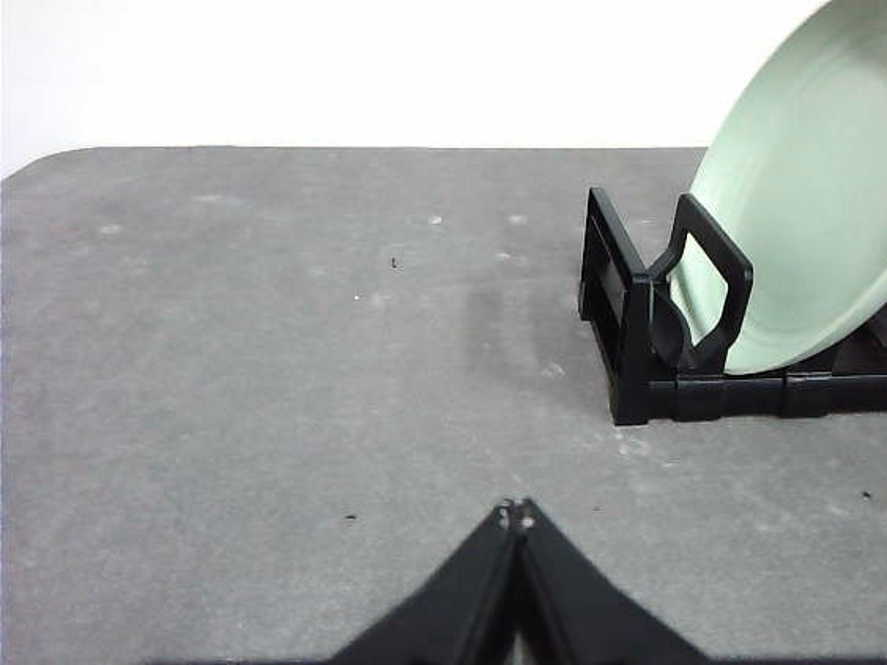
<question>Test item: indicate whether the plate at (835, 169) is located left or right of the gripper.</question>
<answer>It's right for the plate at (835, 169).</answer>
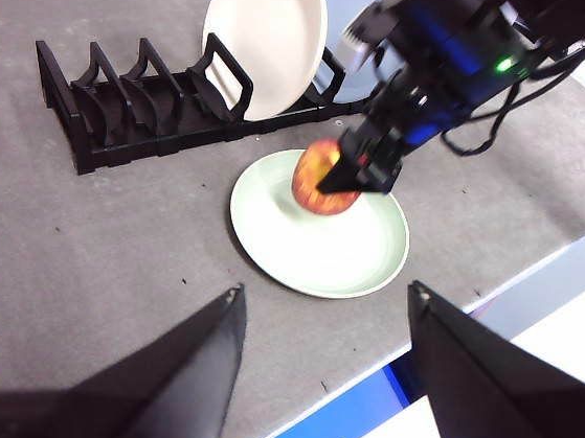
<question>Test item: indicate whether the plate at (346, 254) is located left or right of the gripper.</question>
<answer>It's right for the plate at (346, 254).</answer>
